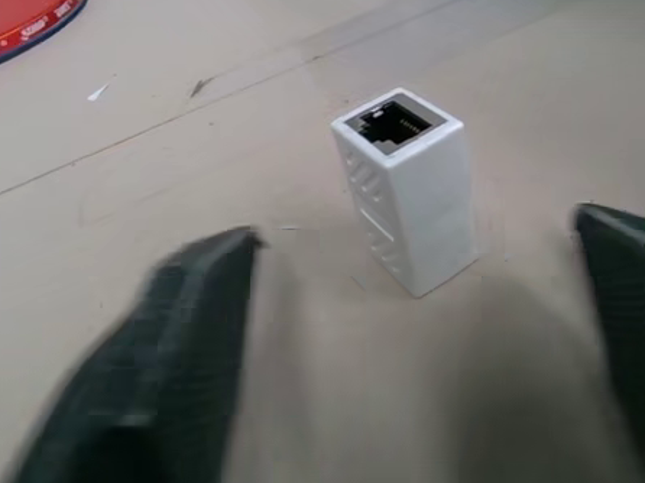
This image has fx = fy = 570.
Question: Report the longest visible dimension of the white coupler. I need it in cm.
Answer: 3.6

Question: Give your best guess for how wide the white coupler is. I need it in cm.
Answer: 2.3

